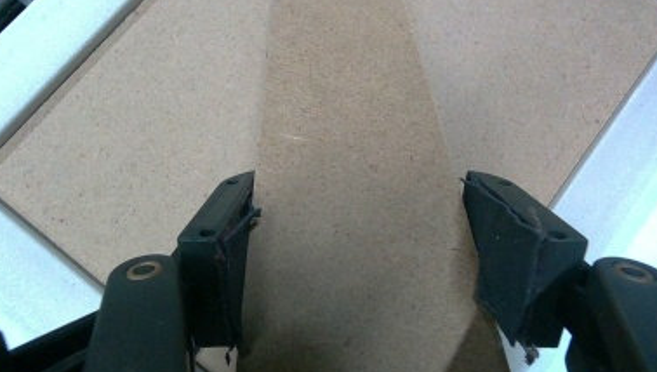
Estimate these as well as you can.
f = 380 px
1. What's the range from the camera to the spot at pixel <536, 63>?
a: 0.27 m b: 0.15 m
b
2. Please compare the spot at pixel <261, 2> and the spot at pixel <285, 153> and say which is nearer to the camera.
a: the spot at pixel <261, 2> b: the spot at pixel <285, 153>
b
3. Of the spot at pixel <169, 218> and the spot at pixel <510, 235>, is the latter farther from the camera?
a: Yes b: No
b
